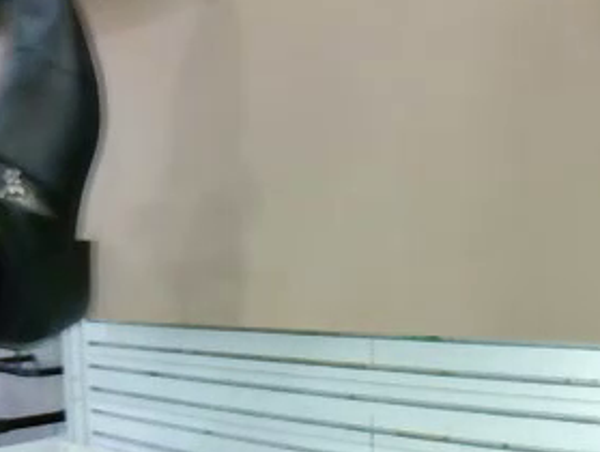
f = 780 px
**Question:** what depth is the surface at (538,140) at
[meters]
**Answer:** 0.475

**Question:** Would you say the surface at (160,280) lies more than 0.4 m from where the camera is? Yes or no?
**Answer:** Yes

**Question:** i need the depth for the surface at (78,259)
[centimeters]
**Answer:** 56.1

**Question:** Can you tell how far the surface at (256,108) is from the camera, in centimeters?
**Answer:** 63.2

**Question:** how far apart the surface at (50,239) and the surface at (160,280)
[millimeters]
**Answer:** 184

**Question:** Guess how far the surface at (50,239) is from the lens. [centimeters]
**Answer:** 53.5

